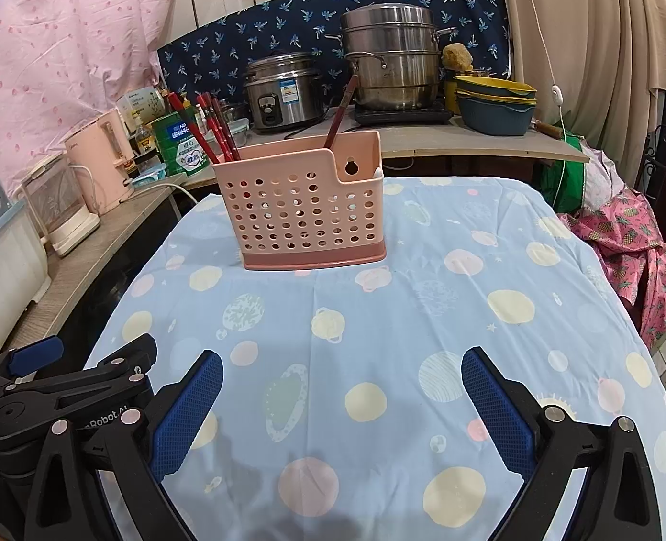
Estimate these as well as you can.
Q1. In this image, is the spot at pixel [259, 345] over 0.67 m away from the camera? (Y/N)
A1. N

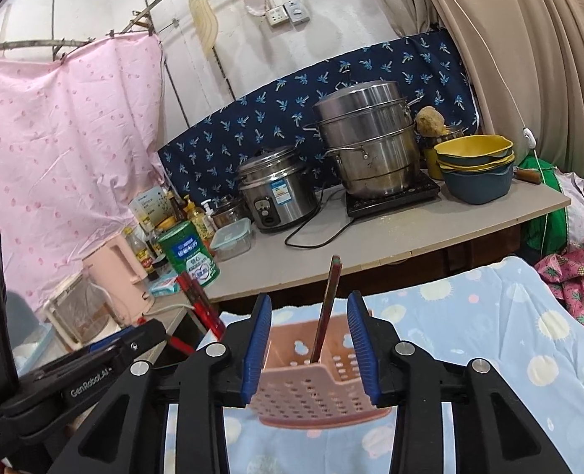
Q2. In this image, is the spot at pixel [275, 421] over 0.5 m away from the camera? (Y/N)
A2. N

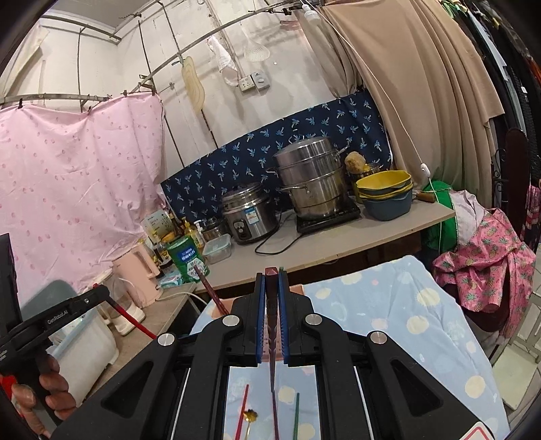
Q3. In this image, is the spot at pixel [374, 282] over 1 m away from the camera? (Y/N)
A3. N

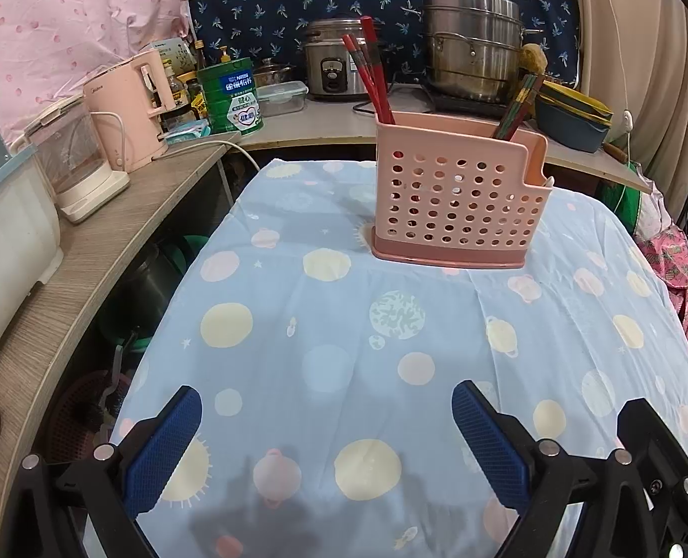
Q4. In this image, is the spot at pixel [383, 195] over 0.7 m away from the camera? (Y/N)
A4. N

